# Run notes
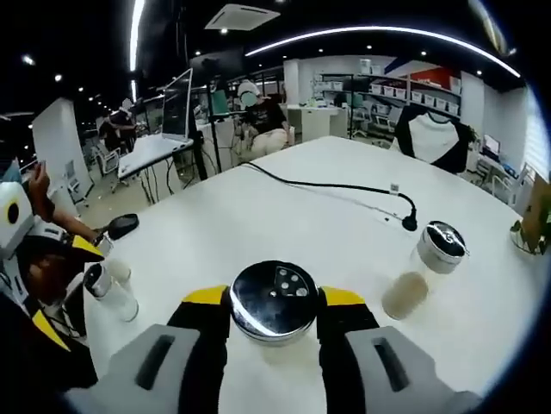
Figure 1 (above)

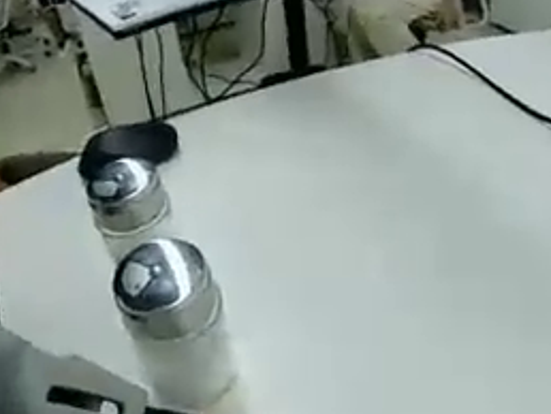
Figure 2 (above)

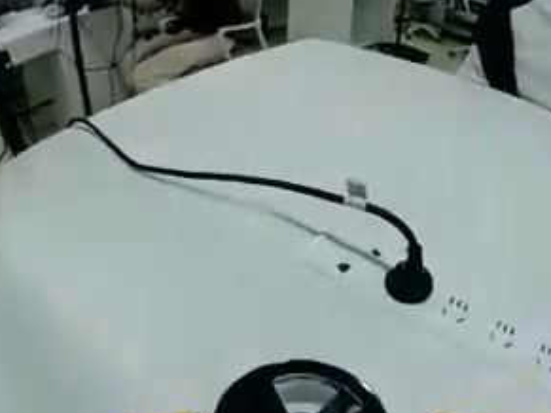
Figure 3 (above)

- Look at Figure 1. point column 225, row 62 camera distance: 1.340 m
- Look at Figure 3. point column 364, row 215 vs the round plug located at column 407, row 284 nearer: the round plug located at column 407, row 284
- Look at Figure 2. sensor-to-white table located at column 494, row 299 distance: 0.273 m
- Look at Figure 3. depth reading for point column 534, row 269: 0.305 m
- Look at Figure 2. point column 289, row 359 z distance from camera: 0.251 m
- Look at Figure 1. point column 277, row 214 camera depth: 0.370 m
